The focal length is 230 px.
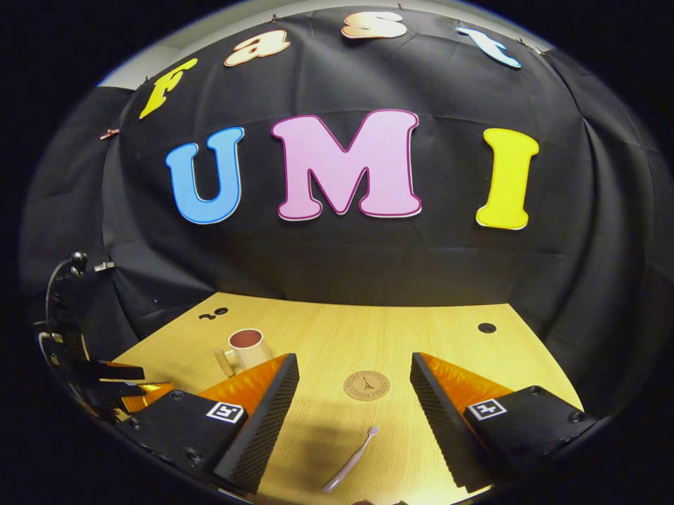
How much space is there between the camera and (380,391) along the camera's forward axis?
0.35 meters

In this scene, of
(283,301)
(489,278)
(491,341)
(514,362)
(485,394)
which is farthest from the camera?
(283,301)

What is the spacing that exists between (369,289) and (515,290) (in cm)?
49.3

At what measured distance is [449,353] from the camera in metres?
0.42

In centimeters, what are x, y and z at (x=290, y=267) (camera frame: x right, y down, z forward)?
(-14.0, 5.1, 66.2)

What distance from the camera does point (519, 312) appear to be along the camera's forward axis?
1.859ft

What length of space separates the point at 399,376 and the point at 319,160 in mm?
587

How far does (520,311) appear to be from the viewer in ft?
1.84

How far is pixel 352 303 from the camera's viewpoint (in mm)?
684

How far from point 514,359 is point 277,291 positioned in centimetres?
73.6

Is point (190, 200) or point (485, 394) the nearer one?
point (485, 394)

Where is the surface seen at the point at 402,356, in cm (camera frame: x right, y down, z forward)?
(14.8, 26.8, 44.5)

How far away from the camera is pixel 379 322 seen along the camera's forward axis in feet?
1.96

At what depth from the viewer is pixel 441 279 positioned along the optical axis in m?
0.59

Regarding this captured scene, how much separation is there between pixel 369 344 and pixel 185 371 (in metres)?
0.47

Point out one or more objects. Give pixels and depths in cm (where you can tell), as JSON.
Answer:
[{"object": "coaster", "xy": [366, 385], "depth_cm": 37.1}, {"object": "cup", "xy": [244, 348], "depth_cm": 36.2}, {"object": "toothbrush", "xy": [352, 459]}]

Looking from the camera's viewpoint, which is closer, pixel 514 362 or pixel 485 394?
pixel 485 394

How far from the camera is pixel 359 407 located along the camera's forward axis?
31.6cm
